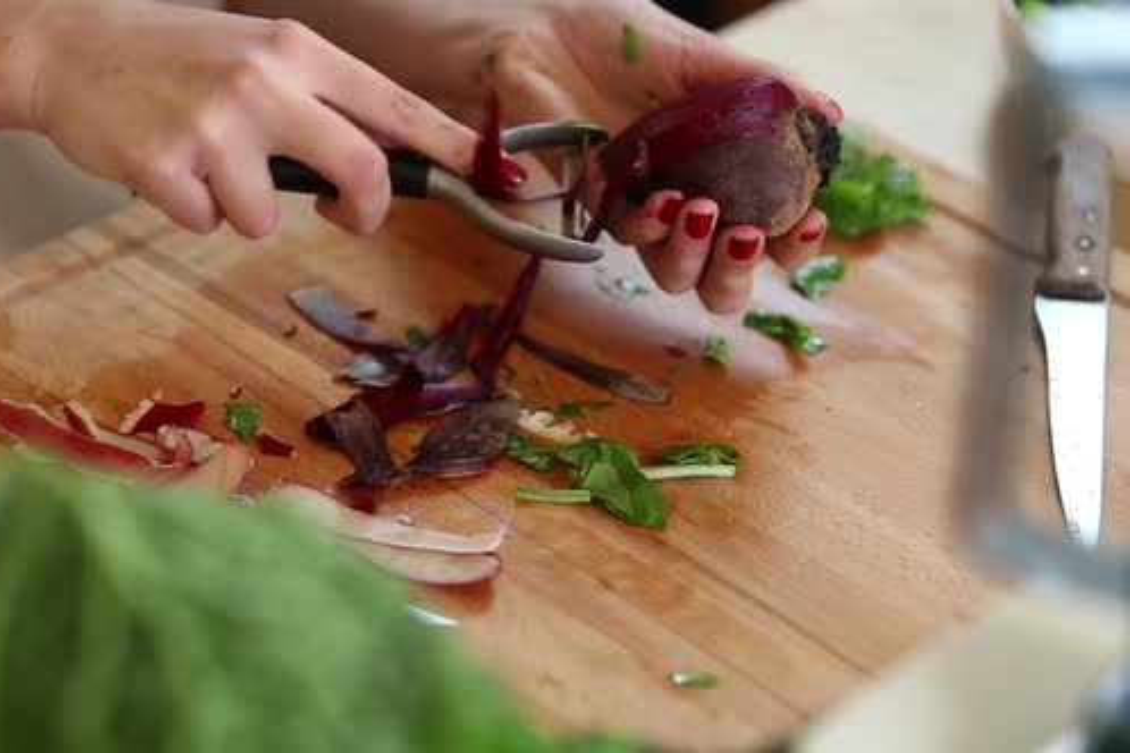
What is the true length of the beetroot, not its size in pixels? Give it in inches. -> 3.3in
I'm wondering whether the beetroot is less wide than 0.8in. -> No
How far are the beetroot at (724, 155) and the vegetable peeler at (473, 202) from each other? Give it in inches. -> 3.5in
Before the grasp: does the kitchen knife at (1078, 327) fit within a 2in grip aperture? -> Yes
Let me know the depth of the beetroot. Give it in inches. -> 35.3in
